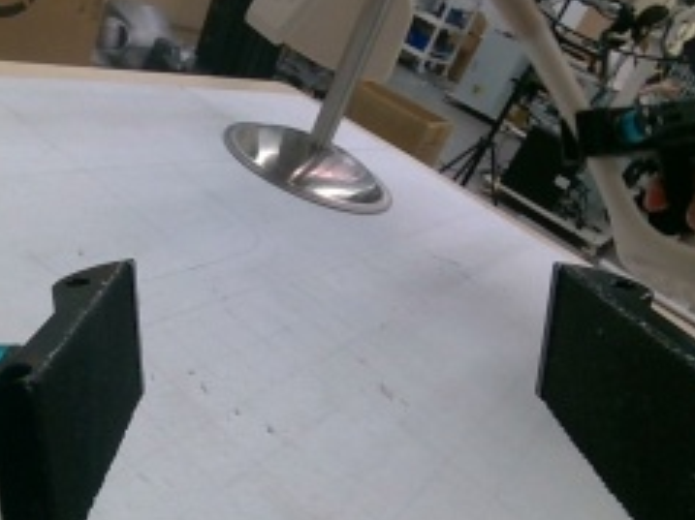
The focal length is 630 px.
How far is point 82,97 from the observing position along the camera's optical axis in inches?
17.52

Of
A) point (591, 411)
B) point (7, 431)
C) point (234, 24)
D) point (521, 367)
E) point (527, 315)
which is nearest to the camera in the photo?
point (7, 431)

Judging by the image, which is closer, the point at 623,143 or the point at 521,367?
the point at 623,143

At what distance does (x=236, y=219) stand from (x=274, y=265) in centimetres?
4.9

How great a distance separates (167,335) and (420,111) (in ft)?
7.434

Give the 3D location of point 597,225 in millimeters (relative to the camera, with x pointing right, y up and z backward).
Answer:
(1243, 173, -3318)

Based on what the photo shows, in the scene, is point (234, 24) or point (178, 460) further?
point (234, 24)

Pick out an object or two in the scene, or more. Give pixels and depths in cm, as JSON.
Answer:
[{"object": "skimmer", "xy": [684, 268], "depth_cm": 33.0}]

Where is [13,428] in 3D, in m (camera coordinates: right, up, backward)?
(-0.036, -0.018, -0.064)

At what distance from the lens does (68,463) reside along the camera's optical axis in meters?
0.071

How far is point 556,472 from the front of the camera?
1.000ft

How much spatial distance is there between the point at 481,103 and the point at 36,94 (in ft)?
14.832

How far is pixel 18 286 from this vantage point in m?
0.246

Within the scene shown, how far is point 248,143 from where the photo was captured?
49.7 centimetres

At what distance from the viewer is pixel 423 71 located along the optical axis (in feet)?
15.764

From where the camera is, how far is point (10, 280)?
0.808 feet

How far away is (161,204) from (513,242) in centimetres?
34.5

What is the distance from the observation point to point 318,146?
0.553m
